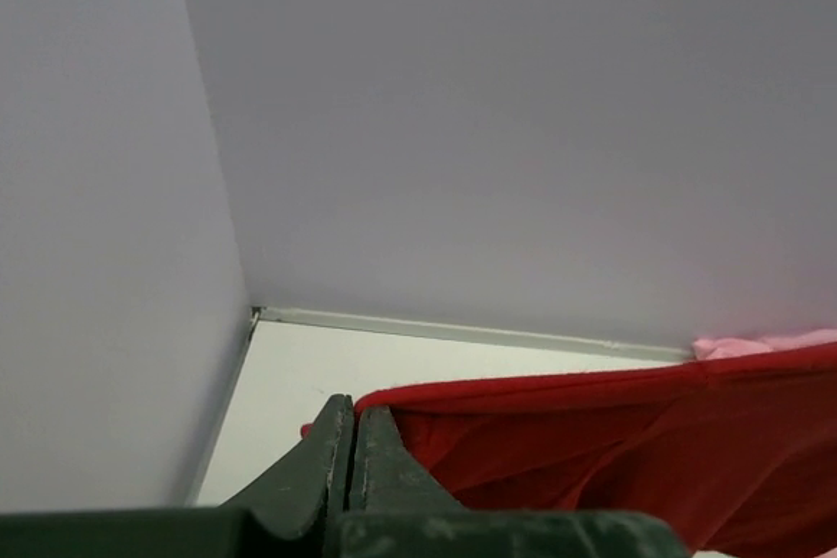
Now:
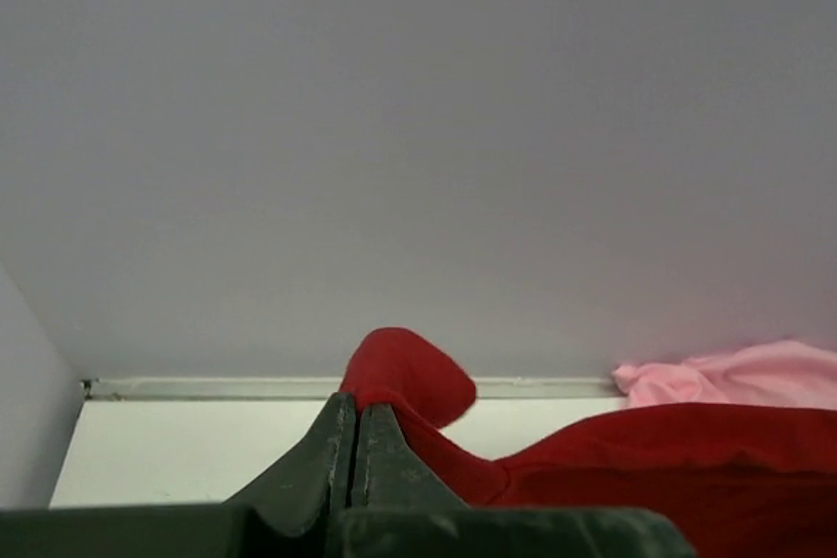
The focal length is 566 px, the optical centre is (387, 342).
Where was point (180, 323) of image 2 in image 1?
[343, 262]
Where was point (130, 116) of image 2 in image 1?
[355, 90]
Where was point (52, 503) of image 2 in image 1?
[234, 388]
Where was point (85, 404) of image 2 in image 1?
[257, 325]
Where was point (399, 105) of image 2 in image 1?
[549, 94]
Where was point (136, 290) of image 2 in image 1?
[318, 230]
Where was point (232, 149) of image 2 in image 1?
[420, 119]
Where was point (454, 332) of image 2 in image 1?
[560, 291]
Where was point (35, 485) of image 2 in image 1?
[221, 374]
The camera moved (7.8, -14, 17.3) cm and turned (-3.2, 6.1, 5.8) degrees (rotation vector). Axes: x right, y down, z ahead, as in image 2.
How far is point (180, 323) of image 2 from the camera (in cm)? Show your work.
In image 1: (343, 262)
Lens distortion: small
Corrected for the turn = (343, 262) rotated by (3.2, -6.1, -5.8) degrees = (271, 236)
Disparity in x = 271 - 180 = 91 px
Pixels from centre = 271 - 387 = -116 px
Depth = (focal length * move right - pixels from centre * move ahead) / disparity = (566 * 7.8 - (-116) * 17.3) / 91 = (4414.8 - (-2006.8)) / 91 = 6421.6 / 91 = 70.6 cm
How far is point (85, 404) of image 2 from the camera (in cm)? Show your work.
In image 1: (257, 325)
Lens distortion: small
Corrected for the turn = (257, 325) rotated by (3.2, -6.1, -5.8) degrees = (189, 309)
Disparity in x = 189 - 85 = 104 px
Pixels from centre = 189 - 387 = -198 px
Depth = (focal length * move right - pixels from centre * move ahead) / disparity = (566 * 7.8 - (-198) * 17.3) / 104 = (4414.8 - (-3425.4)) / 104 = 7840.2 / 104 = 75.4 cm
